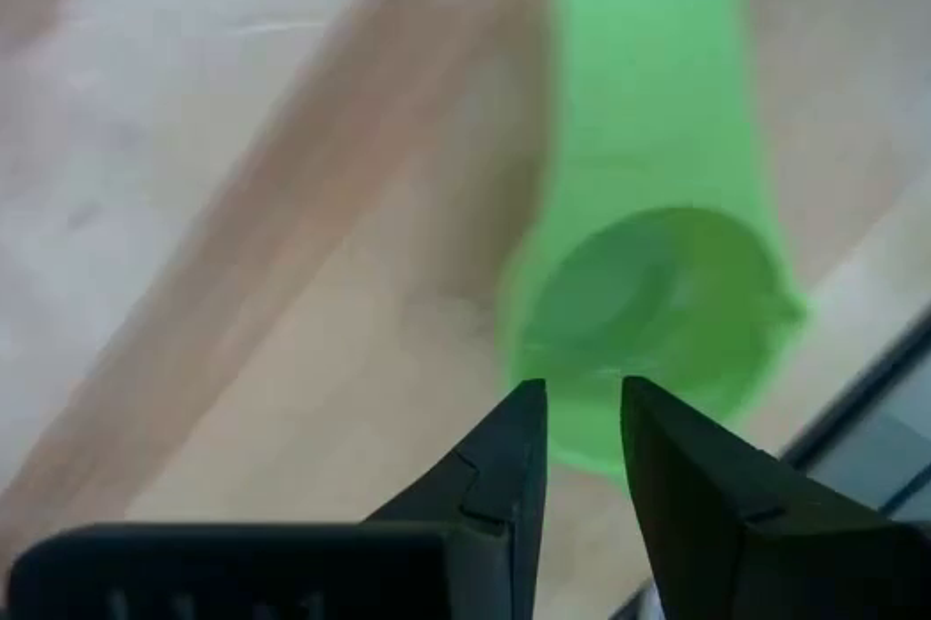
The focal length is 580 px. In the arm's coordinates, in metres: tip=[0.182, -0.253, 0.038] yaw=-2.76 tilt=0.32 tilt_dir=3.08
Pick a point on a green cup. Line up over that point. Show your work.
Green cup: at (651, 292)
Where the gripper would land: (539, 339)
Error right in the image ≈ 0.026 m
Error up in the image ≈ 0.009 m
Image right, in the arm's axes = (cos(yaw), sin(yaw)) = (cos(-2.76), sin(-2.76)) = (-0.928, -0.372)
Image up, in the arm's axes = (-sin(yaw), cos(yaw)) = (0.372, -0.928)
Move = error right · image right + error up · image up = 0.026 · (-0.928, -0.372) + 0.009 · (0.372, -0.928) = (-0.021, -0.018) m
New position = tip + move = (0.182, -0.253) + (-0.021, -0.018) = (0.161, -0.271) m
Length of the move = √((-0.021)² + (-0.018)²) = 0.028 m
Already lined up (within 0.02 m)? 0.028 ≥ 0.02, so no
